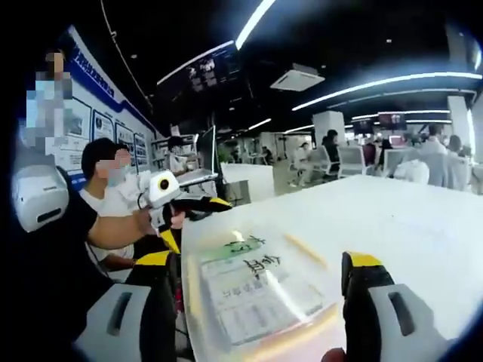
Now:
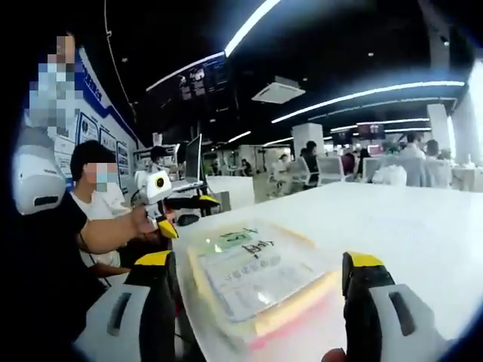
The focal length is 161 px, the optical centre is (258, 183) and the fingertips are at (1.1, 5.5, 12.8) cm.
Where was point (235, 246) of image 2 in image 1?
[239, 257]
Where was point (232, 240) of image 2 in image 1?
[237, 251]
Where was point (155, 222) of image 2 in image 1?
[157, 231]
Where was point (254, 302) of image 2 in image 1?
[252, 324]
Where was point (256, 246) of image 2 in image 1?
[260, 263]
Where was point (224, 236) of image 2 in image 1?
[229, 245]
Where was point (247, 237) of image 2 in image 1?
[252, 249]
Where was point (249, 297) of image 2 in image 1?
[247, 318]
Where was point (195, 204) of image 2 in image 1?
[205, 206]
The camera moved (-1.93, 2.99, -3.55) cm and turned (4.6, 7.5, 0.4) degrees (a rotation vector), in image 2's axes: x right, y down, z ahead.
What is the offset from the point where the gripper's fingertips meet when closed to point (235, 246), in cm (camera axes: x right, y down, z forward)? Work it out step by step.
Match in image 1: (239, 257)
Lens distortion: too large to triangulate
Estimated depth ≈ 23.2 cm
Right of the camera ≈ -3.6 cm
Down from the camera ≈ 9.7 cm
From the fingertips = (right, down, depth) − fingertips = (-3.6, 9.7, 23.2) − (1.1, 5.5, 12.8) = (-4.7, 4.2, 10.4) cm
Is that point where the fingertips would close? no
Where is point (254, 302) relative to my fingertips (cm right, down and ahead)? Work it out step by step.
Match in image 1: (252, 324)
Lens distortion: too large to triangulate
Estimated depth ≈ 14.5 cm
Right of the camera ≈ -0.4 cm
Down from the camera ≈ 13.4 cm
From the fingertips = (right, down, depth) − fingertips = (-0.4, 13.4, 14.5) − (1.1, 5.5, 12.8) = (-1.5, 7.9, 1.7) cm
Is that point where the fingertips would close? no
